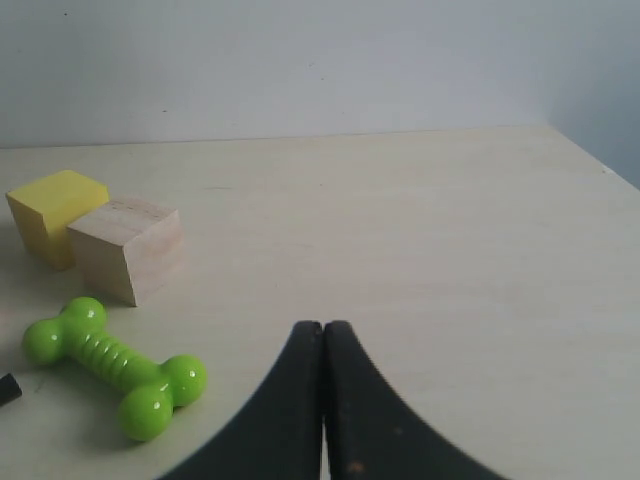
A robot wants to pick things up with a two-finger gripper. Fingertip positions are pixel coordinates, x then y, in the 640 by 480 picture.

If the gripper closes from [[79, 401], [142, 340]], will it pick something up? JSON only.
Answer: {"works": true}

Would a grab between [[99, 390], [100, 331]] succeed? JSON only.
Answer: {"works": false, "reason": "finger_hits_object"}

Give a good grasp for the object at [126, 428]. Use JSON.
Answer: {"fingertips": [[87, 395], [144, 350]]}

